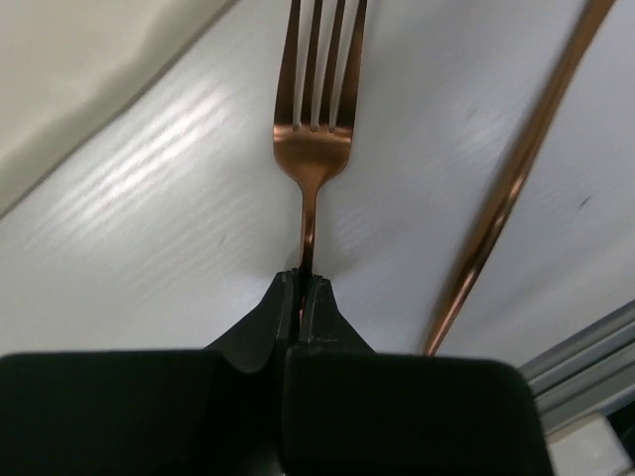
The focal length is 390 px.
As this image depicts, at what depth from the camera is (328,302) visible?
113 millimetres

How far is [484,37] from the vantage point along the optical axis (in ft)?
0.41

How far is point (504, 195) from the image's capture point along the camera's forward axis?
14.4cm

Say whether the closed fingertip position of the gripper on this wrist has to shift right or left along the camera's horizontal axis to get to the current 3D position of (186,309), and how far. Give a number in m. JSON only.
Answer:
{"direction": "left", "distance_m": 0.046}

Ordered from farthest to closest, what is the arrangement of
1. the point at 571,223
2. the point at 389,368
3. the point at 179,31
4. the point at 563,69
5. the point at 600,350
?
the point at 600,350 > the point at 571,223 > the point at 563,69 > the point at 179,31 > the point at 389,368

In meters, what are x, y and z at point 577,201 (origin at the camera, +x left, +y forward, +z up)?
(-0.101, 0.150, 0.016)

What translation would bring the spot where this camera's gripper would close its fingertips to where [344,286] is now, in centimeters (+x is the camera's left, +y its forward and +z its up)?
(-1.7, 0.7, -0.1)

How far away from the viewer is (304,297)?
0.410ft

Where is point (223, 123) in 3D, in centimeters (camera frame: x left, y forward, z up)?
(3.1, 12.8, 3.9)

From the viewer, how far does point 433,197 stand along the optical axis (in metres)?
0.14

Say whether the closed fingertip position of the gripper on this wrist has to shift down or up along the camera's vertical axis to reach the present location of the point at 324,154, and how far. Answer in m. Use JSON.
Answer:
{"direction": "up", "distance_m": 0.045}

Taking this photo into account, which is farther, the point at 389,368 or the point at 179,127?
the point at 179,127

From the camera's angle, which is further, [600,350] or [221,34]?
[600,350]

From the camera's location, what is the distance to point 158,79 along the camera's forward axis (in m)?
0.12

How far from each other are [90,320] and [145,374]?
0.14 metres

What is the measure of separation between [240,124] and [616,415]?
228 millimetres

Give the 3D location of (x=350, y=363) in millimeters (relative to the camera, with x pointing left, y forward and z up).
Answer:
(-3, 34, -11)

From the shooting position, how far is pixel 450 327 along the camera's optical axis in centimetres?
16.9

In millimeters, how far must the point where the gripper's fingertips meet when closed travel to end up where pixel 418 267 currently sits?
47

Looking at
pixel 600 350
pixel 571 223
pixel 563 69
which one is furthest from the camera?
pixel 600 350

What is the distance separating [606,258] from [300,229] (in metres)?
0.13

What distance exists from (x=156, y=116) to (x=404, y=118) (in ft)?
0.27

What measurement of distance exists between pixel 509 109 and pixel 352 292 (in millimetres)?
88

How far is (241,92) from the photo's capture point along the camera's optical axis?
125mm

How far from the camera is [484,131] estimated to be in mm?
136

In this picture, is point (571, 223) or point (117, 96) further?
point (571, 223)

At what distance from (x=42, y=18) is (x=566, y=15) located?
0.514 feet
